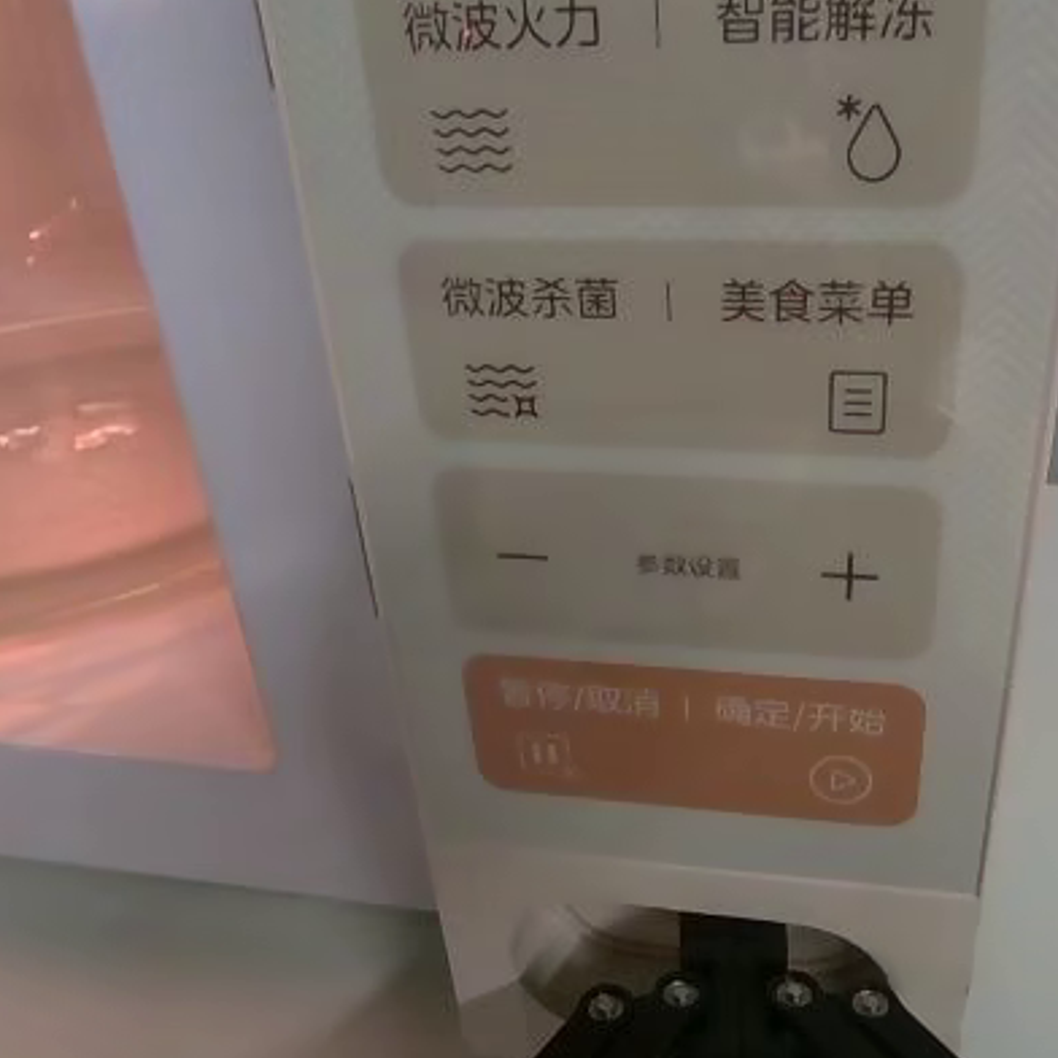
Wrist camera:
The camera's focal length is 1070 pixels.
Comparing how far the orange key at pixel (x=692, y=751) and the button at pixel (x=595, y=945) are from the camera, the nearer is the orange key.
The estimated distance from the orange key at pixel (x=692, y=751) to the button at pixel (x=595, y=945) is 46 millimeters.
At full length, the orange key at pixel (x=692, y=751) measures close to 59 millimeters.
